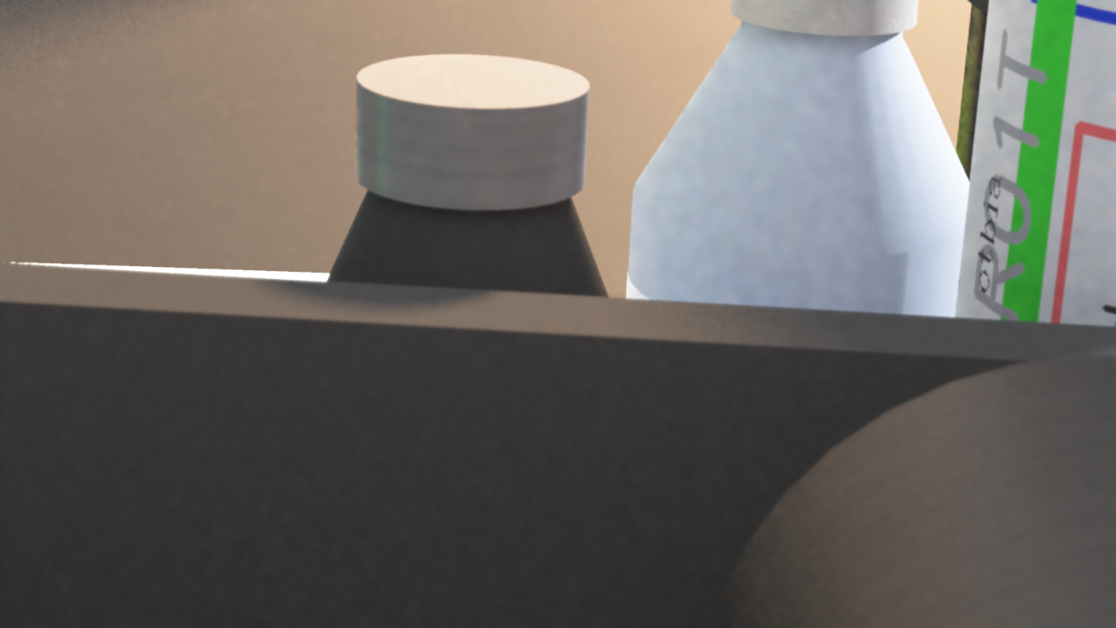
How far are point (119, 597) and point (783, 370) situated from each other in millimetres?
80

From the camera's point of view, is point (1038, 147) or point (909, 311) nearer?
point (1038, 147)

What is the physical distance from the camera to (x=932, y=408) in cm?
19.6

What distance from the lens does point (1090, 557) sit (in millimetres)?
168

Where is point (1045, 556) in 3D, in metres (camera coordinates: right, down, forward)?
(0.037, 0.018, 0.170)

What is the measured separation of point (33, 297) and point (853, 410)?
0.298 feet

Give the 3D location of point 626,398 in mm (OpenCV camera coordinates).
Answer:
(7, 9, 248)

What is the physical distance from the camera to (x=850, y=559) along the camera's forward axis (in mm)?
185

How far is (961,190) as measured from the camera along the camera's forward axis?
14.30 inches

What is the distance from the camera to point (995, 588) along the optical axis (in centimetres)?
16.9

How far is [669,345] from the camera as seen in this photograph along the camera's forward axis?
24.5cm

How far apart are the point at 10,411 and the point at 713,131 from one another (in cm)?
14.3

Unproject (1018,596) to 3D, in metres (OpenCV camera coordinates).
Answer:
(0.034, 0.021, 0.167)

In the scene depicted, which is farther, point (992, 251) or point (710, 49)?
point (710, 49)

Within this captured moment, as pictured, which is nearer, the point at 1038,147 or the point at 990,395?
the point at 990,395

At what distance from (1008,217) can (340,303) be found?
104 mm

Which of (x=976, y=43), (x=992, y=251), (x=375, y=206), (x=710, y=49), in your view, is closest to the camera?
(x=375, y=206)

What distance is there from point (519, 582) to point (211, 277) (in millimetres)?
49

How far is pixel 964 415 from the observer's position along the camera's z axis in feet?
0.63

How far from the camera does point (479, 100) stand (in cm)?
28.1

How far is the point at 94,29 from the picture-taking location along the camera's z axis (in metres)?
0.94

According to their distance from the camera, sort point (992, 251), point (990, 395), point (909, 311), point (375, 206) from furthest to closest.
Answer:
point (909, 311), point (992, 251), point (375, 206), point (990, 395)

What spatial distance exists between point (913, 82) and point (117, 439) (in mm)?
159
